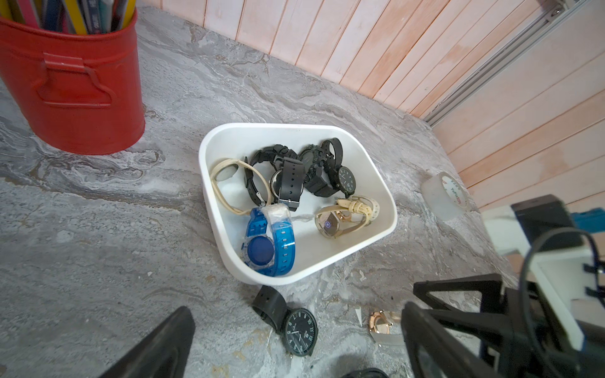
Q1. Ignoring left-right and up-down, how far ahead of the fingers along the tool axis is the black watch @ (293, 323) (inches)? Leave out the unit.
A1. 2.9

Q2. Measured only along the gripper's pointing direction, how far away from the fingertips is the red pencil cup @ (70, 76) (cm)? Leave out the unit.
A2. 10.3

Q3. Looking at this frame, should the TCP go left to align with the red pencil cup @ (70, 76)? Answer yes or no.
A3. yes

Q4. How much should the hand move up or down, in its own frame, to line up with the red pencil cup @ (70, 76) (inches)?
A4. up 3.5

